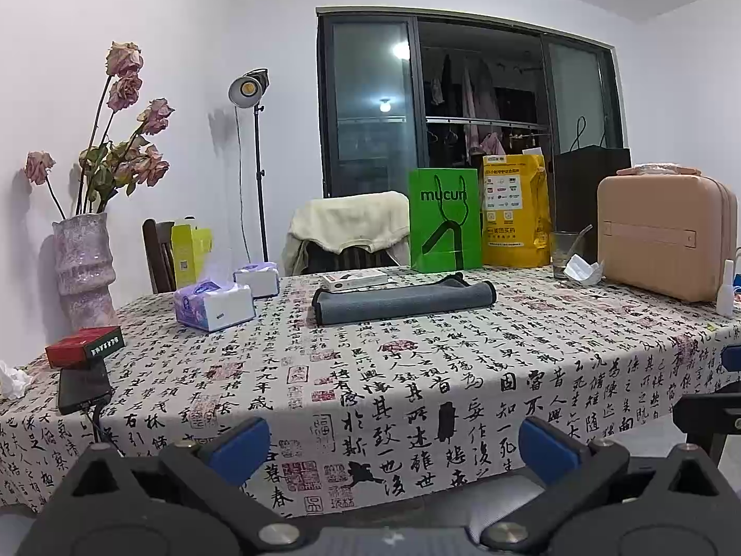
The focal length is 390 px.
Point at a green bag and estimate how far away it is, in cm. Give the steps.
Location: (445, 207)
Opposite edges: (409, 221), (480, 219)
Size in pixels = sqrt((480 - 409)^2 + (221 - 219)^2) = 71 px
Physical size ≈ 18.4 cm
Depth = focal length * physical size / size in pixels = 390 * 18.4 / 71 = 101.1 cm
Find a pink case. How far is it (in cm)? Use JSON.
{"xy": [665, 231], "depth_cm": 58.0}
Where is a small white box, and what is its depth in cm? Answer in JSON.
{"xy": [259, 276], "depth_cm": 80.2}
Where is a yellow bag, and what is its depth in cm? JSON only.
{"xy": [517, 217], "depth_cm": 97.2}
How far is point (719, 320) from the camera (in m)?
0.48
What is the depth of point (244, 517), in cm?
6.2
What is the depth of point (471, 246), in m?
1.00
